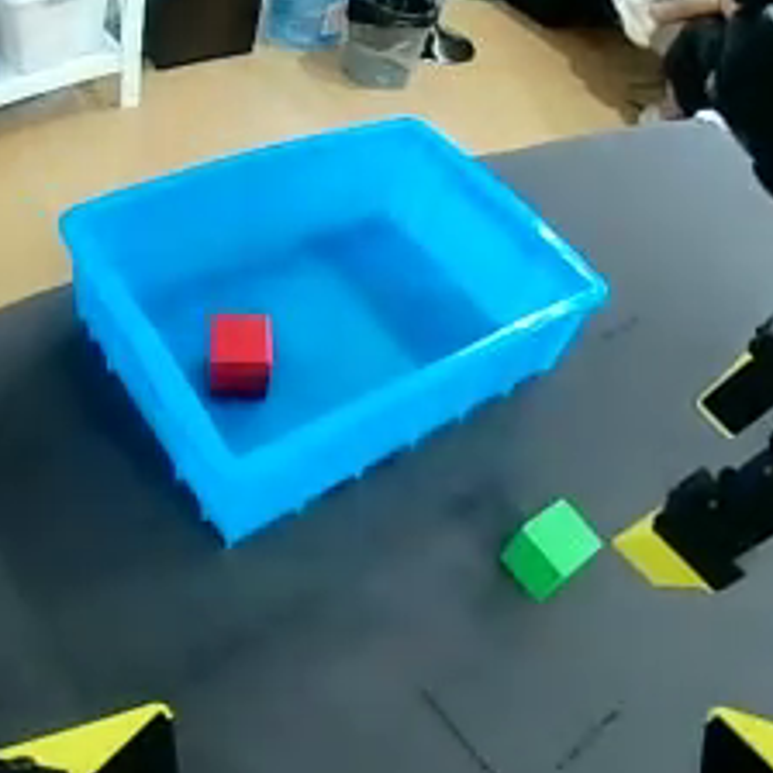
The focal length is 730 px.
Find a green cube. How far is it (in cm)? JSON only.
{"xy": [553, 543], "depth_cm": 32.0}
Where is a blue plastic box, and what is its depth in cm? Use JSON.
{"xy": [415, 291], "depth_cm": 42.2}
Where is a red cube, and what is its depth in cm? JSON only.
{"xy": [239, 367], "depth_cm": 32.6}
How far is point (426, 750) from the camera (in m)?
0.281
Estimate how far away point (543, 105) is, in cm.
213.1
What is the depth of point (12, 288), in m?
1.203
